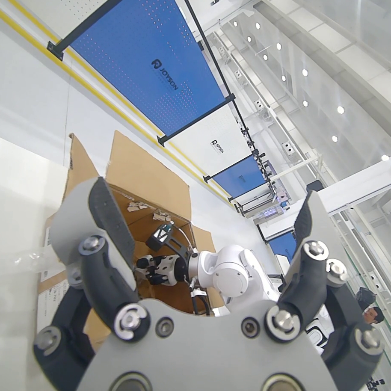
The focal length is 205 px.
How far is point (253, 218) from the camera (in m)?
6.64
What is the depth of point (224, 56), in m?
9.42
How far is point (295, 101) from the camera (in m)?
9.22
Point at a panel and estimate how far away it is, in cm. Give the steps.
Position in the image: (148, 64)
Endpoints: (113, 7), (200, 115)
Span in the image = sqrt((200 - 113)^2 + (115 - 7)^2) = 139 px
Physical span ≈ 136.9 cm
Depth = focal length * physical span / span in the image = 205 * 136.9 / 139 = 201.9 cm
